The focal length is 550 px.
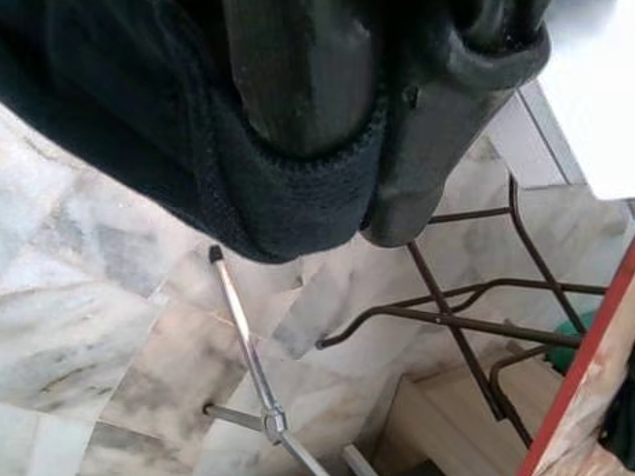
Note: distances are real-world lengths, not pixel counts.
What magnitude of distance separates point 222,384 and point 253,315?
0.181 metres

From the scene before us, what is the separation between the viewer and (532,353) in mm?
1084

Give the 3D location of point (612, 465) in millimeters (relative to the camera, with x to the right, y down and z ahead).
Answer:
(514, 397, 922)

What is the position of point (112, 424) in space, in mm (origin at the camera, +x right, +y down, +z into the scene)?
(-428, 389, 1129)

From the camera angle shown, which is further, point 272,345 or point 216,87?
point 272,345

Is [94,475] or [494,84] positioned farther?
[94,475]

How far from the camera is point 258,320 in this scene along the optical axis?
4.023ft

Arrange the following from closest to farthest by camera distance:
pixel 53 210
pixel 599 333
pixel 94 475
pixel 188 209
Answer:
pixel 188 209 → pixel 599 333 → pixel 53 210 → pixel 94 475

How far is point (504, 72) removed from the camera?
6.7 cm

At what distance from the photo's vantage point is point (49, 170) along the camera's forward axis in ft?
2.879

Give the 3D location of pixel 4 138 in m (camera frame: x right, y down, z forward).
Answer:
(-0.469, -0.149, 0.829)

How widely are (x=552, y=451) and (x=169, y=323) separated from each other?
0.732 m

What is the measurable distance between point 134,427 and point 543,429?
84.2 centimetres

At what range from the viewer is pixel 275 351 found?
4.239 feet

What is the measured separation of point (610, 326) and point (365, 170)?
26.52 inches

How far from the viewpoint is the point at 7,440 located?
3.344 feet

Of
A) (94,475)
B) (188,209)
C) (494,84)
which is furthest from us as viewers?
(94,475)

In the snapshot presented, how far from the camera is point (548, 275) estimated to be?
1.254 m

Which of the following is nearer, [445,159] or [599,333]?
[445,159]

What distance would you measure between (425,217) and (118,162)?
0.193 feet

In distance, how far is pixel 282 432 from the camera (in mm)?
971

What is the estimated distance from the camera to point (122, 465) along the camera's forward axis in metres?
1.190

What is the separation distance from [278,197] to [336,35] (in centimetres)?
2.2
